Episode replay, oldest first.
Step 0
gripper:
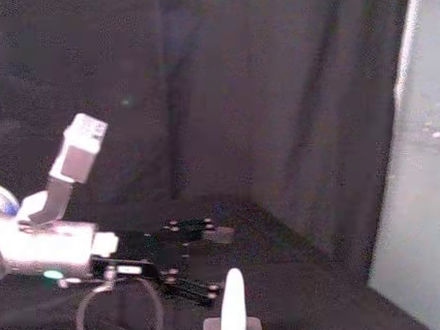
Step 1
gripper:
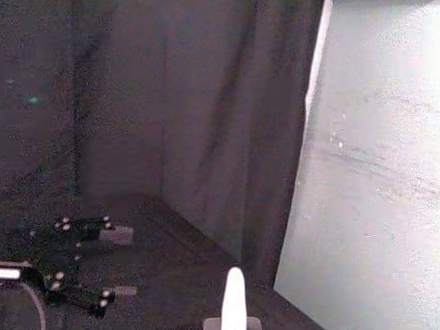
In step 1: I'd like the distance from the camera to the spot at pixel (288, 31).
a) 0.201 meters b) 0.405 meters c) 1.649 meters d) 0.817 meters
d
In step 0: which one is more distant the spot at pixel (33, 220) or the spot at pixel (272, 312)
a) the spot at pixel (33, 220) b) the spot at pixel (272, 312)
b
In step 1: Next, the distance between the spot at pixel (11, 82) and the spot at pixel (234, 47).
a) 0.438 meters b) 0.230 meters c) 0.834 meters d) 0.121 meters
a
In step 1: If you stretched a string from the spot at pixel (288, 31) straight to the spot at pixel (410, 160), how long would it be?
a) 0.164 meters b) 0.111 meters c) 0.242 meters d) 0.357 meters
d
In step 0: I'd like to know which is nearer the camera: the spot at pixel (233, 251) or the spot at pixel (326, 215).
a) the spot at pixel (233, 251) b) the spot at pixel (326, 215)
a
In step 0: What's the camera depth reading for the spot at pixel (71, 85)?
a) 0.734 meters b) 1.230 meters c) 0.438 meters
a
